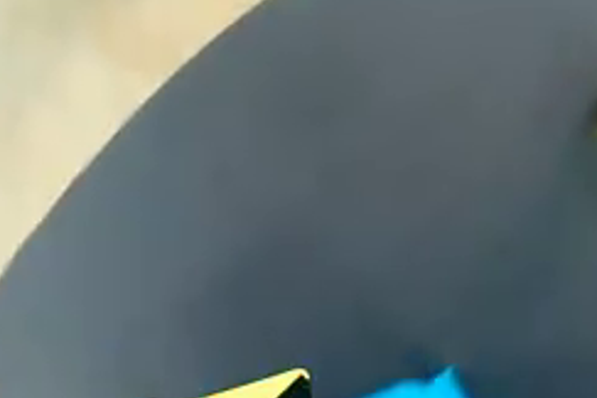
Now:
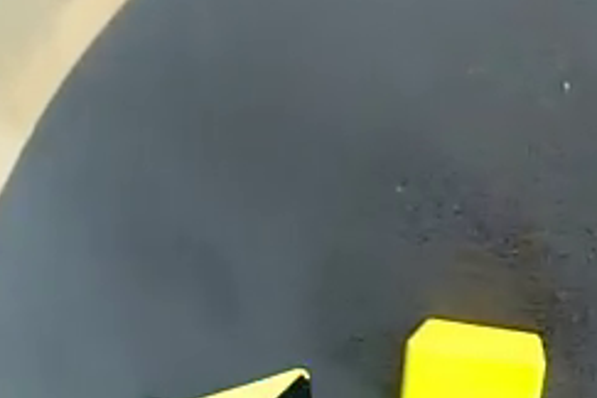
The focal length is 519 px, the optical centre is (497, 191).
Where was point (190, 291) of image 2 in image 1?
[465, 46]
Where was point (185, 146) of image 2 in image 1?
out of view
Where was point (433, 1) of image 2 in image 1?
out of view
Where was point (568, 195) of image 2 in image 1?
out of view
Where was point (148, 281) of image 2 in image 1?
[431, 40]
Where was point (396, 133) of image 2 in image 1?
out of view
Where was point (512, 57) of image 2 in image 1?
out of view
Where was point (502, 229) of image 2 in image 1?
out of view
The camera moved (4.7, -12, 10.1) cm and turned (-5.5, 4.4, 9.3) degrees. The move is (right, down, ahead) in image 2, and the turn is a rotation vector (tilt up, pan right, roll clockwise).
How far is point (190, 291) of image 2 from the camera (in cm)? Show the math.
Match in image 1: (465, 46)
Lens distortion: too large to triangulate
Depth by eye ≈ 13.7 cm
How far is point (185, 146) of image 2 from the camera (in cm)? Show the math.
Match in image 1: out of view, so can't triangulate
Depth by eye ≈ 14.0 cm
